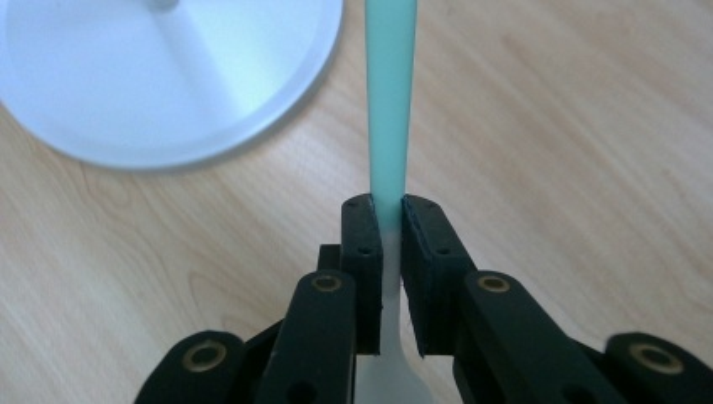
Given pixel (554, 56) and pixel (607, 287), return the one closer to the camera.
pixel (607, 287)
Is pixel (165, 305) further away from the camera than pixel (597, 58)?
no
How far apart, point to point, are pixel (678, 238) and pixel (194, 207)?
10.3in
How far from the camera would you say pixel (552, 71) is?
8.6in
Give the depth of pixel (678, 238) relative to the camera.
7.7in
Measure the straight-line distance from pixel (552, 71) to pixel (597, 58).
1.2in
